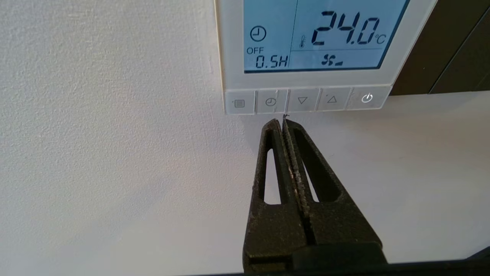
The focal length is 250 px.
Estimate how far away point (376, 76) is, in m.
0.115
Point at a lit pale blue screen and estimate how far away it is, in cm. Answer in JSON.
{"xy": [317, 34], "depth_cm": 9.9}
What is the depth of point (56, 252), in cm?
24.6
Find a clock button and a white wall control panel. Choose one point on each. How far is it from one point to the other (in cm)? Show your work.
Clock button: at (270, 101), depth: about 11.5 cm
White wall control panel: at (229, 57), depth: about 10.3 cm
Gap across the image: about 2.5 cm
Depth gap = 11.5 - 10.3 = 1.2 cm
Distance = sqrt(gap across the image^2 + depth gap^2) = sqrt(2.5^2 + 1.2^2) = 2.8 cm
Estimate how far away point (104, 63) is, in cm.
11.9
